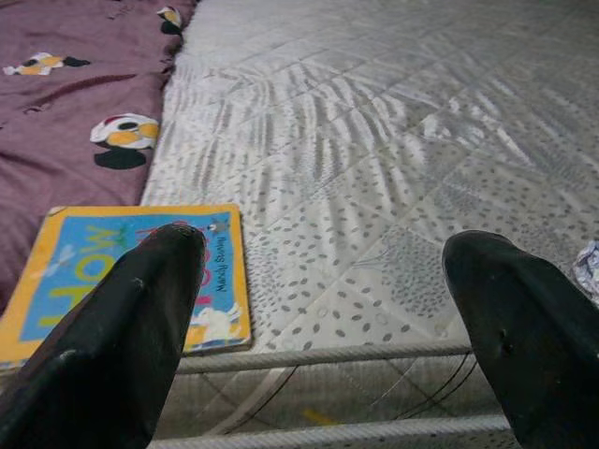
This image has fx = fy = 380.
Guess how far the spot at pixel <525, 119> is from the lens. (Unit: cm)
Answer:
roughly 56.4 centimetres
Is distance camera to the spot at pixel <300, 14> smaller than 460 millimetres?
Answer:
no
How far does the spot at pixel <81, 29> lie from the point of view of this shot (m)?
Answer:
roughly 0.804 metres
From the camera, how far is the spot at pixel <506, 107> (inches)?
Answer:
roughly 23.3 inches
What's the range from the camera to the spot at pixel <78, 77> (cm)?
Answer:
roughly 62.8 centimetres
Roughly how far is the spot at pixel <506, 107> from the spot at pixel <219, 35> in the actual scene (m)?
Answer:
roughly 0.619 metres
